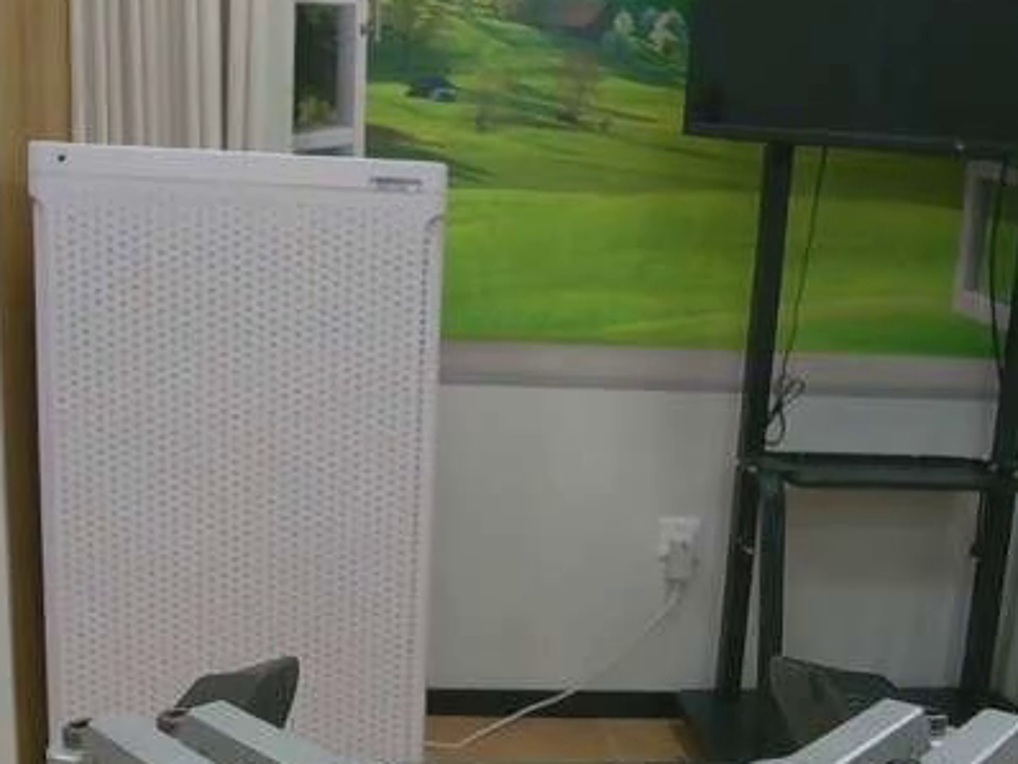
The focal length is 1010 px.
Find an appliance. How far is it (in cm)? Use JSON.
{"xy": [231, 445], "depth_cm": 139.5}
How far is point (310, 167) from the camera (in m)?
1.337
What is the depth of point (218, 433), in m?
1.390
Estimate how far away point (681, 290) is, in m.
1.926
